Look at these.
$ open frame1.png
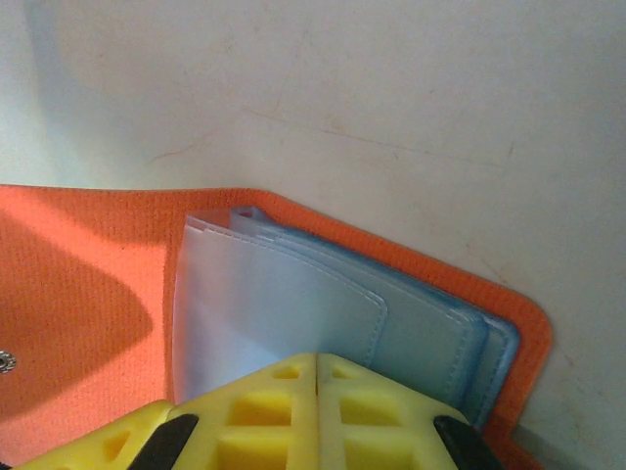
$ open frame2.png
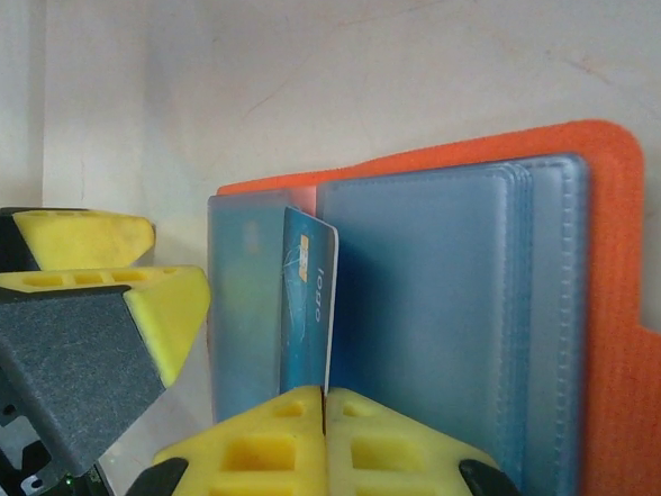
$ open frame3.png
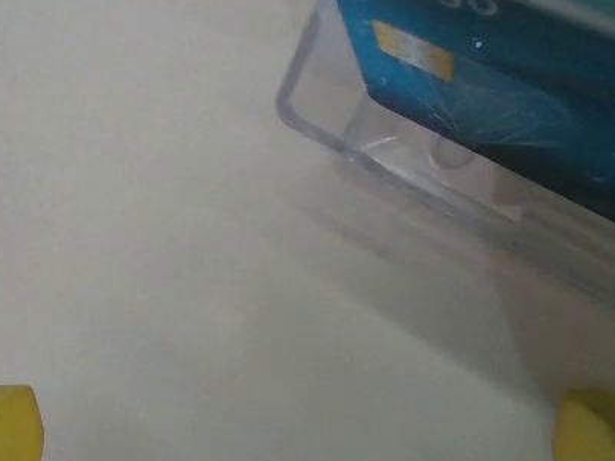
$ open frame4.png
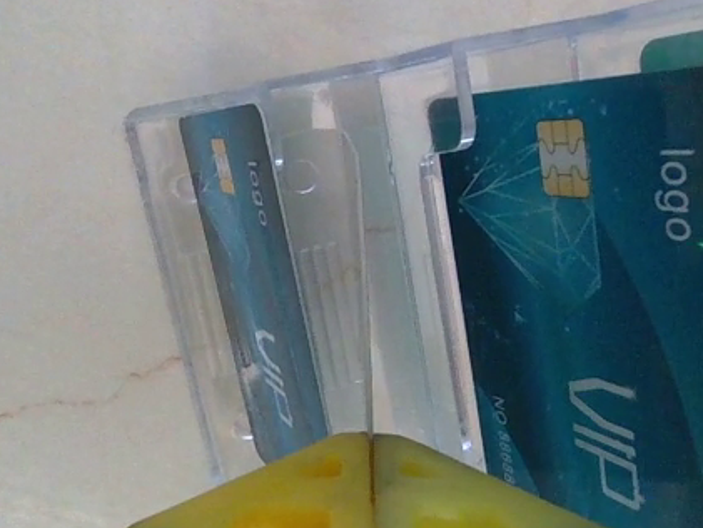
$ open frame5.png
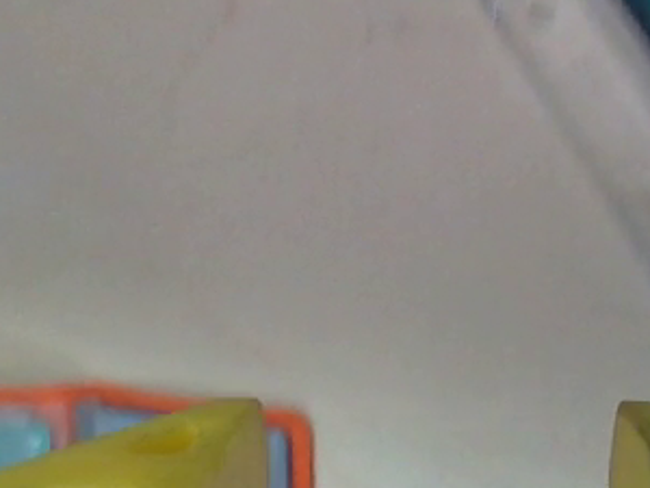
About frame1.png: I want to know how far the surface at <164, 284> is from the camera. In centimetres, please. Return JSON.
{"estimate_cm": 12.0}
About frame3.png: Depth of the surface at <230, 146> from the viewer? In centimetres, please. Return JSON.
{"estimate_cm": 11.8}
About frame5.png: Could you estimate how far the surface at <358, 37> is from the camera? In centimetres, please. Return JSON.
{"estimate_cm": 22.1}
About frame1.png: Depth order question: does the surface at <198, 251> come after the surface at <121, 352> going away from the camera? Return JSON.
{"estimate": false}
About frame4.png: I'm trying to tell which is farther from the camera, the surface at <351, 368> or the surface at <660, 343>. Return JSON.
{"estimate": "surface at <351, 368>"}
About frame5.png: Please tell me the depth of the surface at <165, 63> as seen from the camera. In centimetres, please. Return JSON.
{"estimate_cm": 24.9}
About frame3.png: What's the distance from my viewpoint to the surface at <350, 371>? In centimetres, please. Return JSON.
{"estimate_cm": 11.2}
